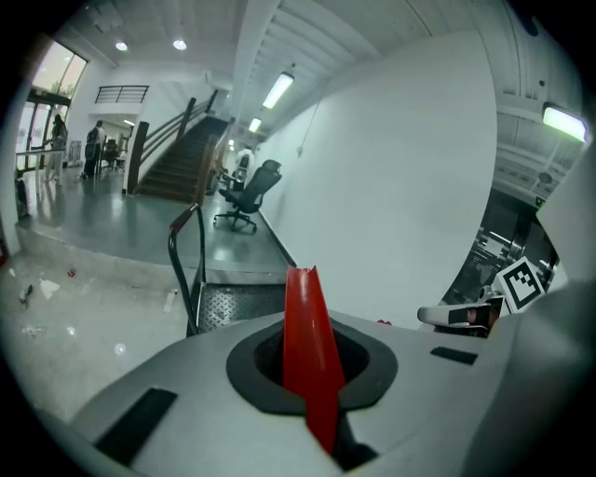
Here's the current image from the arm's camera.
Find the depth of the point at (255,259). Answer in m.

1.53 m.

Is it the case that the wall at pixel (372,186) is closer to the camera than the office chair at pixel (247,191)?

Yes.

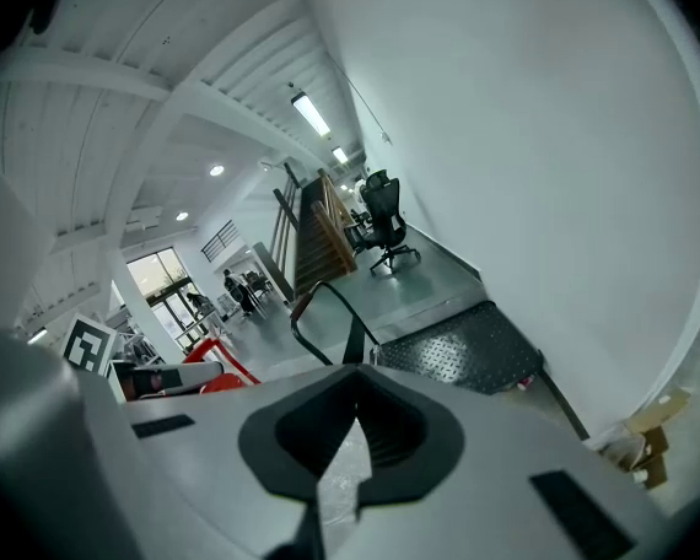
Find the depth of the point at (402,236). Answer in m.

2.19 m.

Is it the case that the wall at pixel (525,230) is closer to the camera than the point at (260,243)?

Yes.

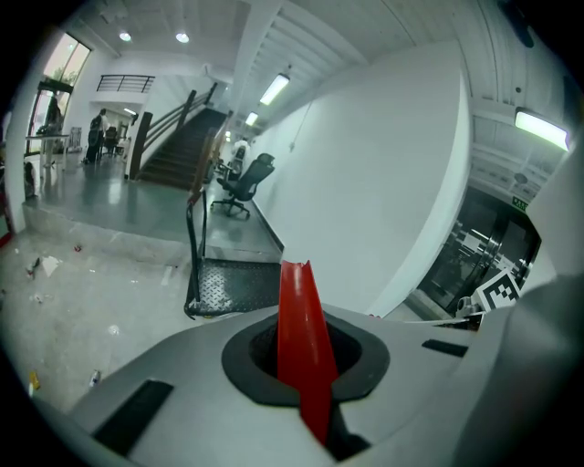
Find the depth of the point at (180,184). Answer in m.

2.35 m.

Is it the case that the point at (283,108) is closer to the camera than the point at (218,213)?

No.

